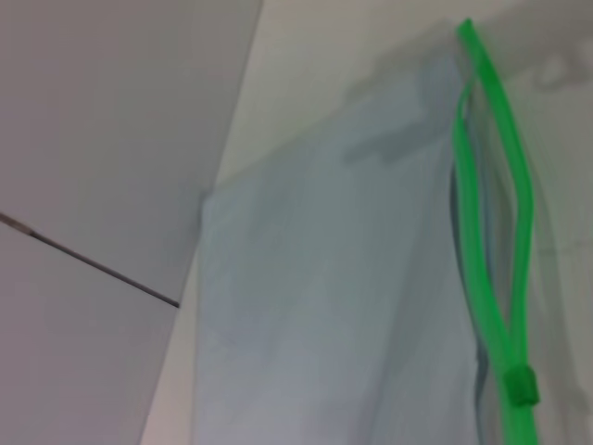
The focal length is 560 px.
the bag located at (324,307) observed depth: 30.9cm.
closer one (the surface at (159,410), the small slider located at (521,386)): The small slider located at (521,386).
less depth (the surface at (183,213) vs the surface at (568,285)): The surface at (568,285).
